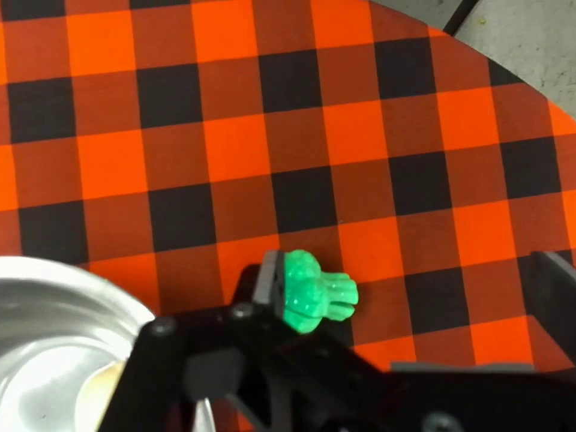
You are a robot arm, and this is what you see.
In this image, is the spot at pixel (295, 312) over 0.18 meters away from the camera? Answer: Yes
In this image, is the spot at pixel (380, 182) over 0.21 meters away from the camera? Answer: Yes
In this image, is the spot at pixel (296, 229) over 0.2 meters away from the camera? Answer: Yes
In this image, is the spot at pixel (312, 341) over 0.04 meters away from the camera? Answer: Yes
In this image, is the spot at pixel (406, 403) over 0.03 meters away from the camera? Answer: Yes
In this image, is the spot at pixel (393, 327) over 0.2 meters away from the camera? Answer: Yes
